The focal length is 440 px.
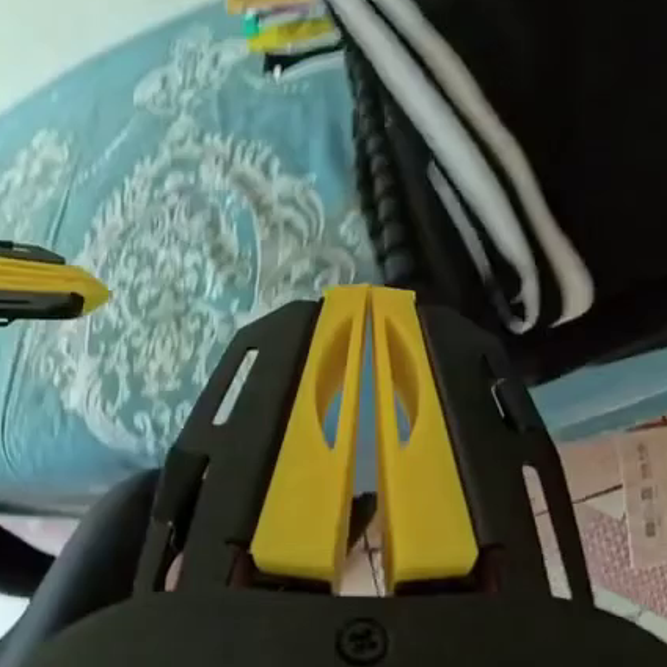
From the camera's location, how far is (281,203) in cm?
54.4

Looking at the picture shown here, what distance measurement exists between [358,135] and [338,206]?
0.091 m

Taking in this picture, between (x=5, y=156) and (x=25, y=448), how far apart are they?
897 mm

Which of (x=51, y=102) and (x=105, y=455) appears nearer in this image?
(x=105, y=455)

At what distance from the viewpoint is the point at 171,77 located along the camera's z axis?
2.696 feet

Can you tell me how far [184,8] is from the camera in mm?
1019

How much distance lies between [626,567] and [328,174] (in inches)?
38.81

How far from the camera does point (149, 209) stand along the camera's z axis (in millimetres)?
625

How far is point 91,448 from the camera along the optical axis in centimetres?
48.1

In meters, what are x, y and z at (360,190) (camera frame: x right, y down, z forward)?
(0.030, -0.164, 0.489)

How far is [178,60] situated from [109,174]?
14.47 inches

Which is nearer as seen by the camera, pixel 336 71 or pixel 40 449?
pixel 40 449

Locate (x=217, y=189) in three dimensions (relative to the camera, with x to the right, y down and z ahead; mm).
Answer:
(-168, -203, 595)

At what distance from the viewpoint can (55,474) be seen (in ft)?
1.661

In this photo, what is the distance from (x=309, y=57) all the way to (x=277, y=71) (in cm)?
6.3

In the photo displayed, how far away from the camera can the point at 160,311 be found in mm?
522

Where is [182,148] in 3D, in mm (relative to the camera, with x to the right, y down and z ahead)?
(-256, -305, 674)

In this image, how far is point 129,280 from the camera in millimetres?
566

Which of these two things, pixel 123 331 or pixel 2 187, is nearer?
pixel 123 331

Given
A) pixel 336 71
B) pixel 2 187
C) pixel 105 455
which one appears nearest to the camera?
pixel 105 455

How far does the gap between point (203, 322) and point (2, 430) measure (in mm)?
360

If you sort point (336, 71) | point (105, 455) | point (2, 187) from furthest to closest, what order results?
point (2, 187), point (336, 71), point (105, 455)

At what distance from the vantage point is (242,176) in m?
0.590
